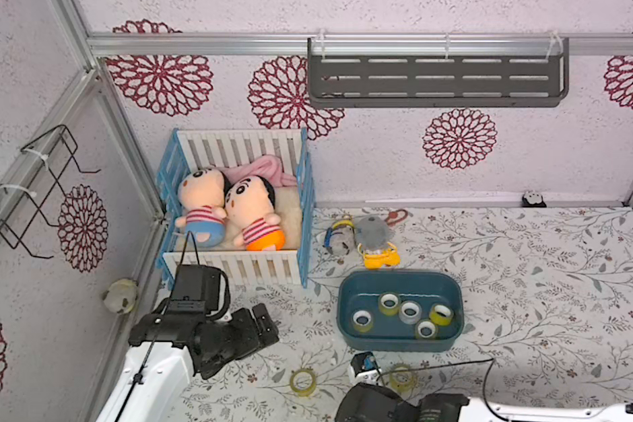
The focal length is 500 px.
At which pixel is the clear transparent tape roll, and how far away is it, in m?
(411, 311), 1.035 m
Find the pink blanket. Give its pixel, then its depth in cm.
(271, 167), 112.4 cm
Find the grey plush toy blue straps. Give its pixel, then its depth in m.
(340, 237), 1.117 m
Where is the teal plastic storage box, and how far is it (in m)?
(377, 311), 1.043 m
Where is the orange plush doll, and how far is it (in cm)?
(250, 201), 104.7 cm
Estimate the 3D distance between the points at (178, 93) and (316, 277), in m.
0.482
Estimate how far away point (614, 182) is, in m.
1.249
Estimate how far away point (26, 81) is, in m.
0.812
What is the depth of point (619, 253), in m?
1.158
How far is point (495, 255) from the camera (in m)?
1.145
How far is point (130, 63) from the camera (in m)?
0.990
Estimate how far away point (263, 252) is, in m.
1.030
